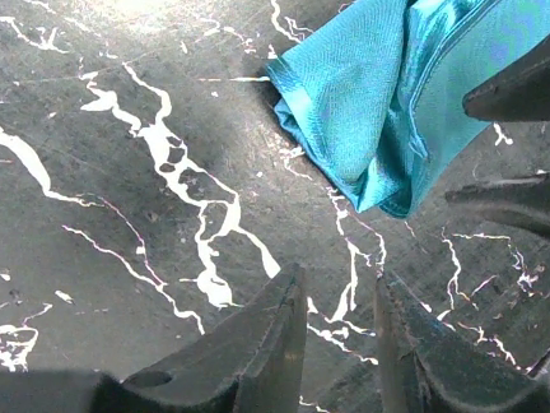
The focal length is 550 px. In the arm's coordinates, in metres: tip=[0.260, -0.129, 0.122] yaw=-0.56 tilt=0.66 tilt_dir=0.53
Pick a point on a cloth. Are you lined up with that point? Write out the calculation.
Cloth: at (373, 82)
Spot straight below the gripper: (259, 181)
Offset right in the image ≈ 0.041 m
Offset up in the image ≈ 0.044 m
Image right, in the arm's axes = (cos(yaw), sin(yaw)) = (cos(-0.56), sin(-0.56)) = (0.847, -0.531)
Image up, in the arm's axes = (-sin(yaw), cos(yaw)) = (0.531, 0.847)
Move = offset right × image right + offset up × image up = 0.041 × (0.847, -0.531) + 0.044 × (0.531, 0.847) = (0.058, 0.015) m
Target = tip + move = (0.260, -0.129) + (0.058, 0.015) = (0.318, -0.114) m
Length of the move = √(0.058² + 0.015²) = 0.060 m
Lined up (within 0.02 m)? 0.060 ≥ 0.02, so no
